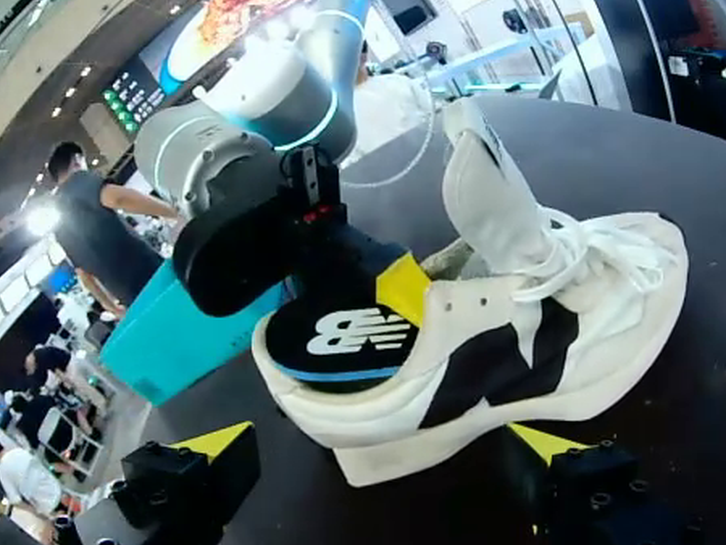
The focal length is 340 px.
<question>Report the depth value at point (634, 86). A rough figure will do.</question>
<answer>The camera is 121 cm from point (634, 86).</answer>
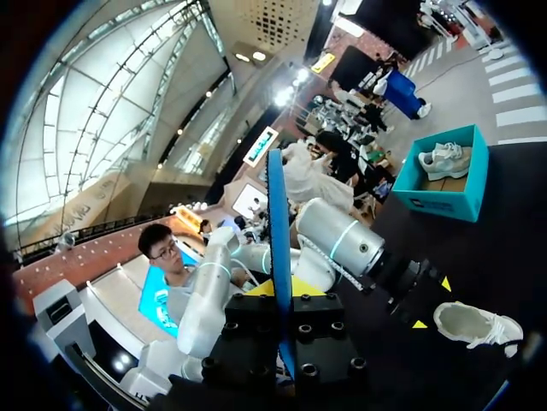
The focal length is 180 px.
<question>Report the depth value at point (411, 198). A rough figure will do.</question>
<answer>The camera is 56 cm from point (411, 198).</answer>
